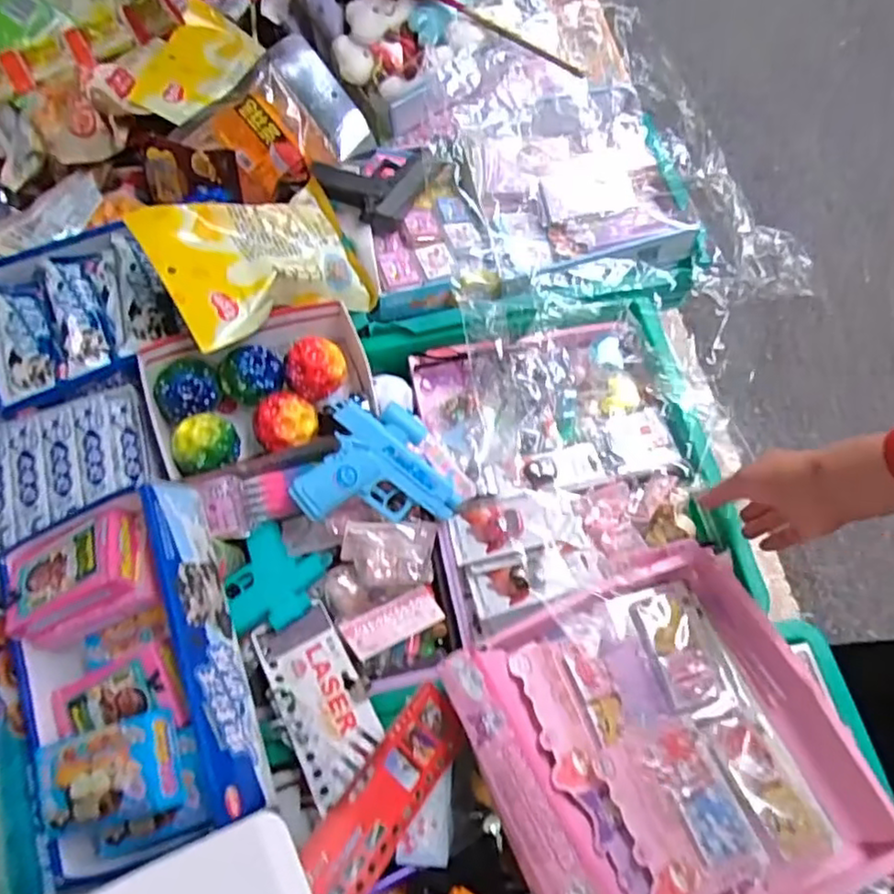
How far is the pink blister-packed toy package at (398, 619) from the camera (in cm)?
60.6
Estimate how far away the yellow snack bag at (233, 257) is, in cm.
64.9
